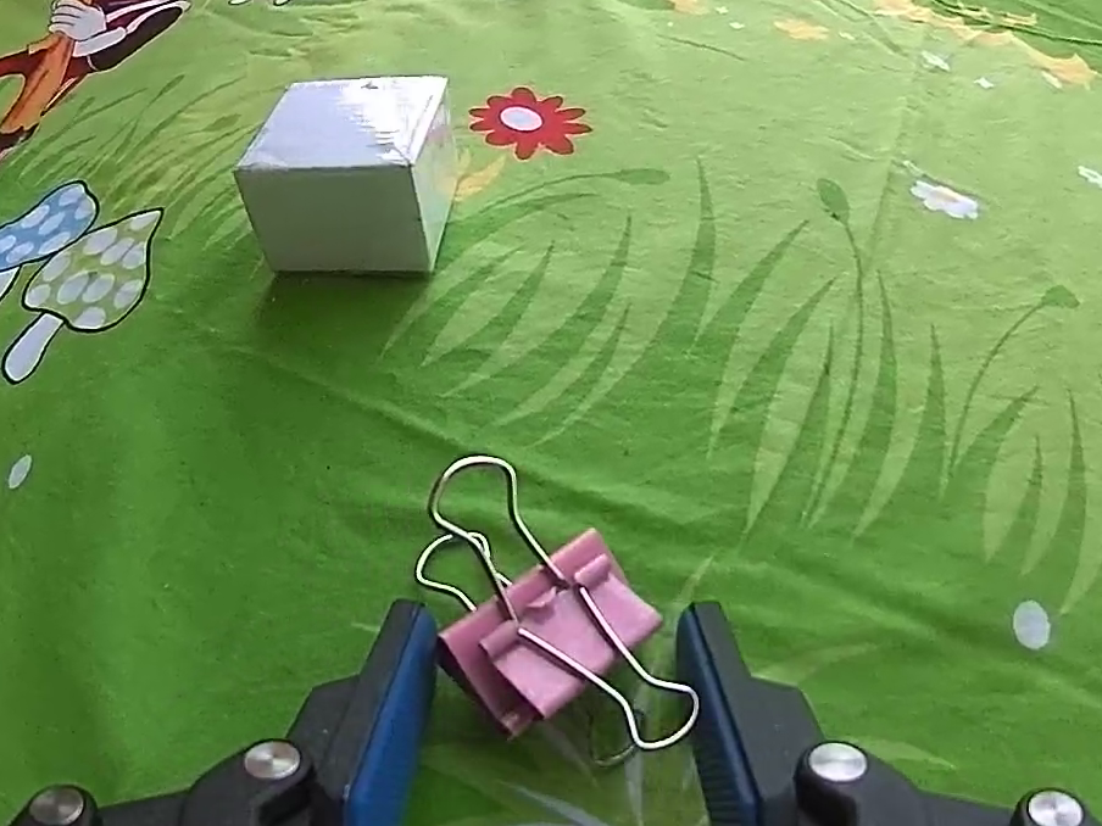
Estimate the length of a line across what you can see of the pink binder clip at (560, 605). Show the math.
Physical size ≈ 3.1 cm
Endpoints: (458, 682), (616, 564)
Apparent size = √((616 - 458)² + (682 - 564)²) = 197 px
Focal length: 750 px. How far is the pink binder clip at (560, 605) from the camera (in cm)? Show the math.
Depth = focal length · physical size / apparent size = 750 · 3.1 / 197 = 11.8 cm
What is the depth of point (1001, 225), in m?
0.183
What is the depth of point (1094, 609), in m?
0.122
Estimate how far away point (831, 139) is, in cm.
20.5
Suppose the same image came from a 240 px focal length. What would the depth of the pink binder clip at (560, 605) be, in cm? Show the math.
Depth = focal length · physical size / apparent size = 240 · 3.1 / 197 = 3.8 cm
